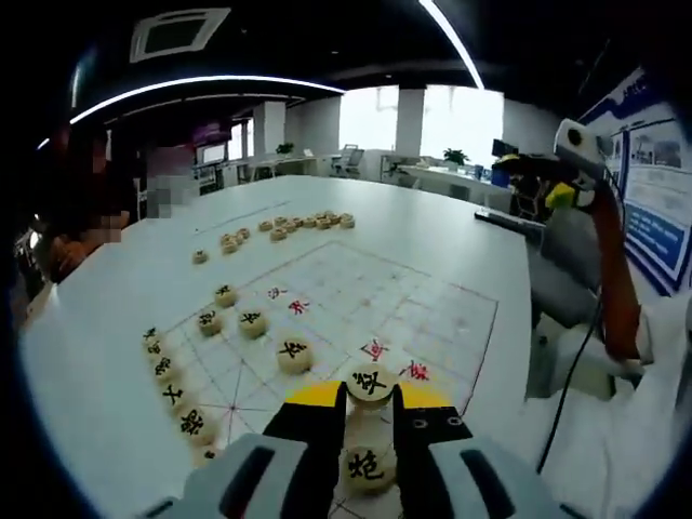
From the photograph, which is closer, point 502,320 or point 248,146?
point 502,320

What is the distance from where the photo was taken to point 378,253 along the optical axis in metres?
0.318

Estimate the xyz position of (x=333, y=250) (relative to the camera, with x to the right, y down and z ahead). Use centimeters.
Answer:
(-4.0, -4.0, 32.4)

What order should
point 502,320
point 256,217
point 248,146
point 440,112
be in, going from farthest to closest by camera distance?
point 248,146, point 440,112, point 256,217, point 502,320

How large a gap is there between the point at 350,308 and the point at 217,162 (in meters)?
3.422

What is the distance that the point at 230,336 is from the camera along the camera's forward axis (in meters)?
0.172

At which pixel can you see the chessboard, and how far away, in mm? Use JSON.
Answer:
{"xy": [433, 314], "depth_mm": 211}

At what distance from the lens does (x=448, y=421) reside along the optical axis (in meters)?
0.070

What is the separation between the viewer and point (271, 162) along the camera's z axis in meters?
3.457

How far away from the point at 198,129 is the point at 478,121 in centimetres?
467.3

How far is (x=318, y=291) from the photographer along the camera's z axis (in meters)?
0.237

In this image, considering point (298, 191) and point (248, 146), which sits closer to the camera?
point (298, 191)

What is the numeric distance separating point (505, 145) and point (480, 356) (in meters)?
4.413

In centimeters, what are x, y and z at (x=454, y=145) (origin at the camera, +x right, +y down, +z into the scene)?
(182.5, -260.5, 365.3)

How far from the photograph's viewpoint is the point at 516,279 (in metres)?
0.276

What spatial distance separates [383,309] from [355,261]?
101 millimetres

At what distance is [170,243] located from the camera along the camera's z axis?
349 millimetres

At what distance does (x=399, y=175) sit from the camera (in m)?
4.319
